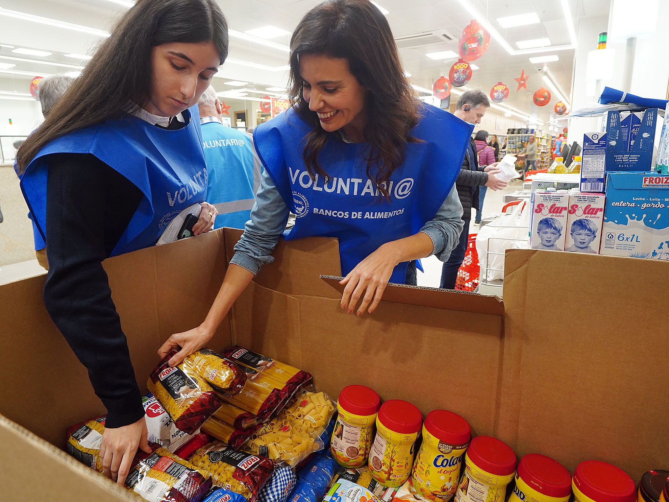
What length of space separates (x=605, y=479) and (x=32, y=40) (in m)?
10.1

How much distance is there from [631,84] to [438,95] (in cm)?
647

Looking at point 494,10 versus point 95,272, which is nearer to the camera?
point 95,272

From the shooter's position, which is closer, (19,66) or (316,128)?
(316,128)

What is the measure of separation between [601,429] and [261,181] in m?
1.04

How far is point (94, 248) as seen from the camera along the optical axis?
0.79 metres

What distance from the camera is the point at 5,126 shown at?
15.2m

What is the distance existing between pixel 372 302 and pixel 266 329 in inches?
17.2

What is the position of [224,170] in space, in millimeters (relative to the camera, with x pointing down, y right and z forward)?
(-399, -550, 2163)

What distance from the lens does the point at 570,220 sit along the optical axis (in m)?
1.23

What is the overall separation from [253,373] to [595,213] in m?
1.03

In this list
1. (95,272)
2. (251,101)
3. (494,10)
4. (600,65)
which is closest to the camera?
(95,272)

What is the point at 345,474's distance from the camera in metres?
1.01

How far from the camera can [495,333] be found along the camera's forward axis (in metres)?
0.92

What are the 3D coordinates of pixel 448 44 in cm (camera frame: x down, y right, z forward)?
(-503, 277, 1057)

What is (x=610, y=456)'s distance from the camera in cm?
88

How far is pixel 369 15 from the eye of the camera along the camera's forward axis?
3.38 feet

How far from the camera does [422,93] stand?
15918mm

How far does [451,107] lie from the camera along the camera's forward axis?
18.2 metres

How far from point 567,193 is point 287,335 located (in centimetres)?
89

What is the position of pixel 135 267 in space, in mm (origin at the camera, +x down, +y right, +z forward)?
(39, -472, 1029)

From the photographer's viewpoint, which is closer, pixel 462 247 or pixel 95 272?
pixel 95 272

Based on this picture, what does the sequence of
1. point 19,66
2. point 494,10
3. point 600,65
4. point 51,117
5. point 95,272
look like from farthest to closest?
point 19,66 > point 494,10 > point 600,65 > point 51,117 > point 95,272
